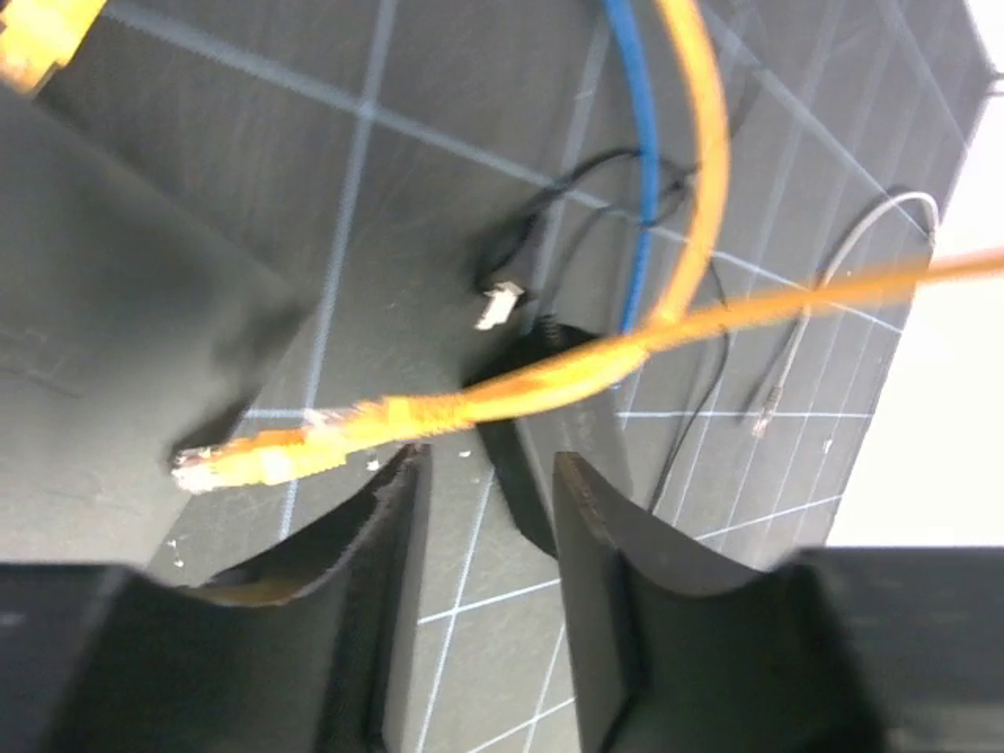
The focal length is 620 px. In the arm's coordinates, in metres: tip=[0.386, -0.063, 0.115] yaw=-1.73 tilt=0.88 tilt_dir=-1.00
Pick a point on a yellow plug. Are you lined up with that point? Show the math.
Yellow plug: pixel (43, 32)
Spot straight below the gripper: (302, 362)
Error right in the picture ≈ -0.061 m
Error up in the picture ≈ 0.094 m
Picture right, in the arm's axes = (cos(yaw), sin(yaw)) = (cos(-1.73), sin(-1.73)) = (-0.159, -0.987)
Picture up, in the arm's axes = (-sin(yaw), cos(yaw)) = (0.987, -0.159)
Move = error right × picture right + error up × picture up = -0.061 × (-0.159, -0.987) + 0.094 × (0.987, -0.159) = (0.102, 0.045) m
Goal = tip + move = (0.386, -0.063) + (0.102, 0.045) = (0.488, -0.018) m
Distance to move = √(0.102² + 0.045²) = 0.111 m
Lined up (within 0.02 m)? 0.111 ≥ 0.02, so no
